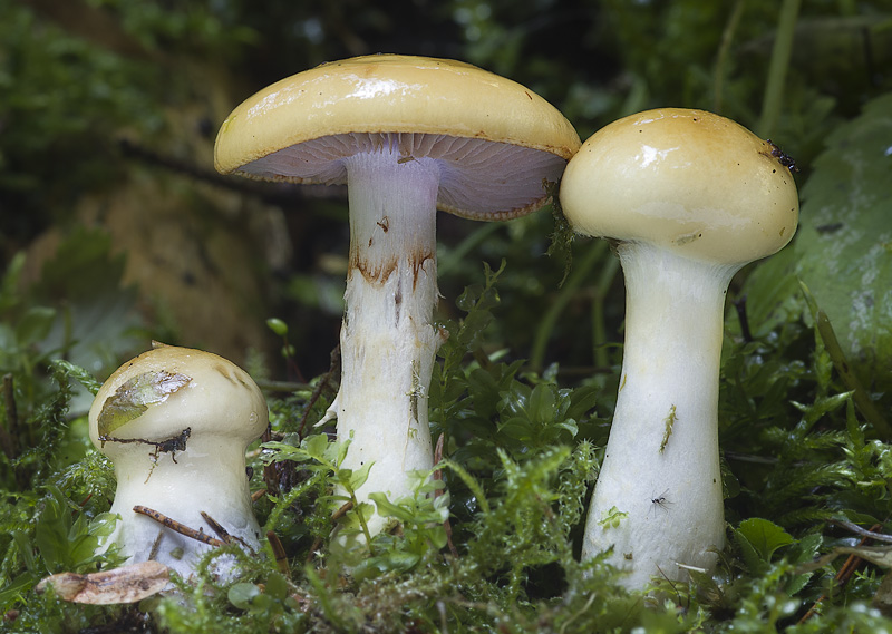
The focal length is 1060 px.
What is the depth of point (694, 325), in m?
0.193
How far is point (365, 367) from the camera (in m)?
0.210
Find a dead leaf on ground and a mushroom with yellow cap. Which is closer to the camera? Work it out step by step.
Dead leaf on ground: at (109, 584), depth ≈ 18.2 cm
Mushroom with yellow cap: at (393, 212), depth ≈ 21.2 cm
Comparison: 18.2 < 21.2
Closer to the camera: dead leaf on ground
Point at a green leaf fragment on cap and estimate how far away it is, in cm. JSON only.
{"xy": [138, 398], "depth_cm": 19.2}
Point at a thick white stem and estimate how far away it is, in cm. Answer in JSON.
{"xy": [389, 321], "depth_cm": 21.0}
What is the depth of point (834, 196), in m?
0.262
